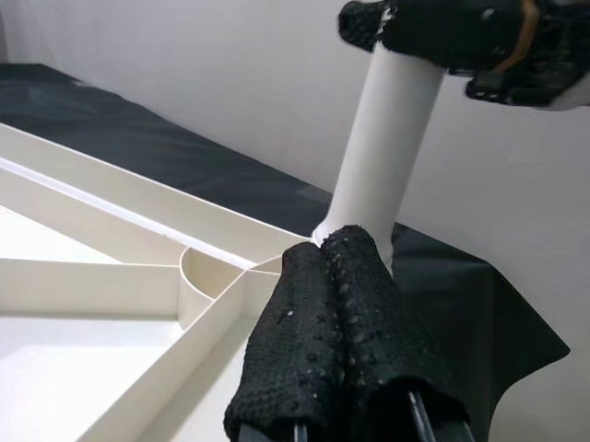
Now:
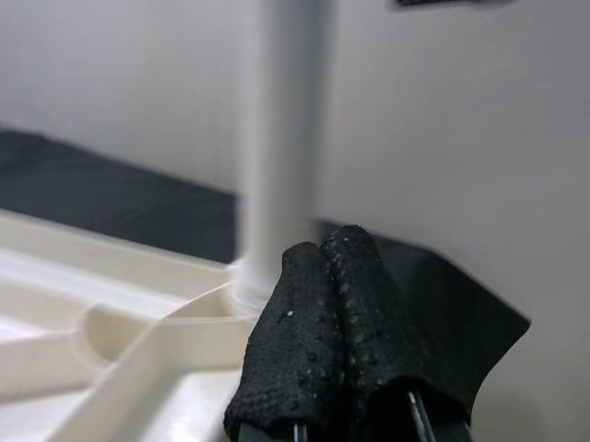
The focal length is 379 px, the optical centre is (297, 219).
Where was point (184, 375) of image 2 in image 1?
hidden
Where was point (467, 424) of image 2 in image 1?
on the gripper
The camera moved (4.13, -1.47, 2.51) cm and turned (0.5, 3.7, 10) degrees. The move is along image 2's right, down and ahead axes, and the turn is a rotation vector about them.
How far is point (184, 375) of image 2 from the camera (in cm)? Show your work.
Match in image 1: hidden, so can't triangulate
Estimated depth ~ 20.8 cm
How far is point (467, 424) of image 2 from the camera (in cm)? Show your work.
Match in image 1: it moves with the camera, so can't triangulate
Estimated depth ~ 6.0 cm
